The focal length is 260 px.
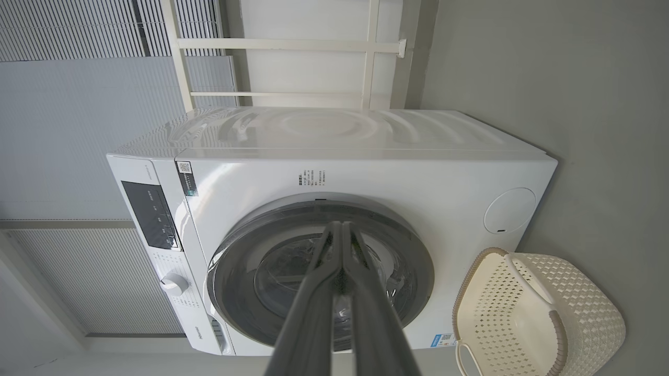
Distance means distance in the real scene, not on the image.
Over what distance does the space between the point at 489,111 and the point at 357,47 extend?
62.1 centimetres

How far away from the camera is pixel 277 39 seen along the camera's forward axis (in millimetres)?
1025

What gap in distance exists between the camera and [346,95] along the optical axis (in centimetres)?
115.3

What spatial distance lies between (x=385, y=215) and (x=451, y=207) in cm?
14.3

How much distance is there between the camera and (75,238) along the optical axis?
1.384 m

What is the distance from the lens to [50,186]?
48.59 inches

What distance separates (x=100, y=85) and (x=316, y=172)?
48.03 inches

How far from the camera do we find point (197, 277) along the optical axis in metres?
0.534

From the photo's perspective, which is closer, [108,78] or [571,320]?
[571,320]

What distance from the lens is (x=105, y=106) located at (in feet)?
3.551

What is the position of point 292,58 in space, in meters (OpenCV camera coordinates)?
(-0.176, -0.550, 1.079)

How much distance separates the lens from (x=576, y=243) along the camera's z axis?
42.7cm

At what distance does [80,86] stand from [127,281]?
46.02 inches

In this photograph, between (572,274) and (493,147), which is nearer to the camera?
(572,274)

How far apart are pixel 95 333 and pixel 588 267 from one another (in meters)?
2.755

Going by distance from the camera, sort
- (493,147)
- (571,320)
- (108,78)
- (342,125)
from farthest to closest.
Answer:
(108,78) > (342,125) > (493,147) > (571,320)

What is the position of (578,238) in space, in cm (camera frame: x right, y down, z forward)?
(41.9, 8.8, 42.4)

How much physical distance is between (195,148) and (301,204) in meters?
0.212

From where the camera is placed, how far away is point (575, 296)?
34.5cm

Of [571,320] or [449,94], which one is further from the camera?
[449,94]

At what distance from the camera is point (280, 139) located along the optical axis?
1.589ft

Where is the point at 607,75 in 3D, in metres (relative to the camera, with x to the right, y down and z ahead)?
(0.419, -0.172, 0.368)

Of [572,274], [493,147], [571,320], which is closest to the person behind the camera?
[571,320]
